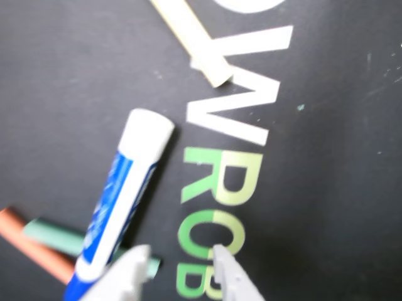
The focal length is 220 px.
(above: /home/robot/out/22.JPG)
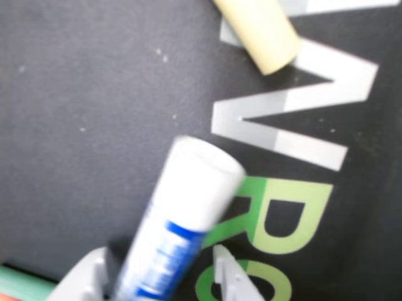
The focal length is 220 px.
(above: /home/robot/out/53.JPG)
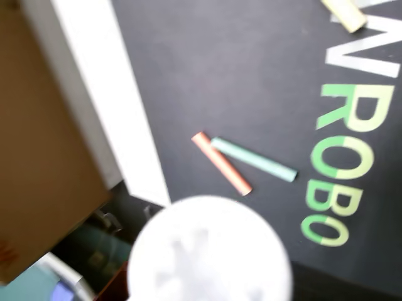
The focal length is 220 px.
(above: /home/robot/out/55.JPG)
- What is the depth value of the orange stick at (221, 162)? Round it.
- 8 inches
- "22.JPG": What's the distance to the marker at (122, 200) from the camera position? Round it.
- 4 inches
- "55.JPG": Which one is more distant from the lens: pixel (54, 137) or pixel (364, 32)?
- pixel (54, 137)
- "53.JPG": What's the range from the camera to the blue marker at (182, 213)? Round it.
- 2 inches
